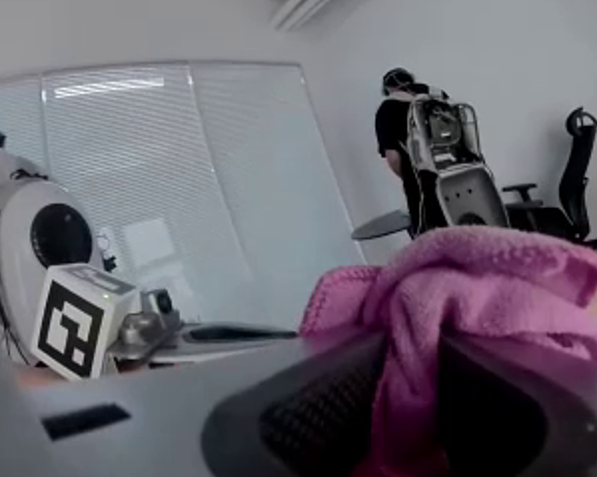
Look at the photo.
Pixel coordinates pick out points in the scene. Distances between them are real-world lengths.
As the crow flies, the spot at pixel 148,248 to the spot at pixel 274,282 is 0.93 metres.
Measured from the camera, the farther of the spot at pixel 148,248 and the spot at pixel 578,152 is the spot at pixel 148,248.
The spot at pixel 460,52 appears at a camera distance of 1.64 metres.
In this photo, of the spot at pixel 280,18 and the spot at pixel 138,150, the more distant one is the spot at pixel 280,18.
The distance between the lens and the spot at pixel 344,210 is 2.85 metres.
The segment joining the spot at pixel 138,150 and the spot at pixel 460,52 has a length of 2.36 metres.
The straight-line distance between the spot at pixel 280,18 and the spot at pixel 344,210 is 1.89 metres.
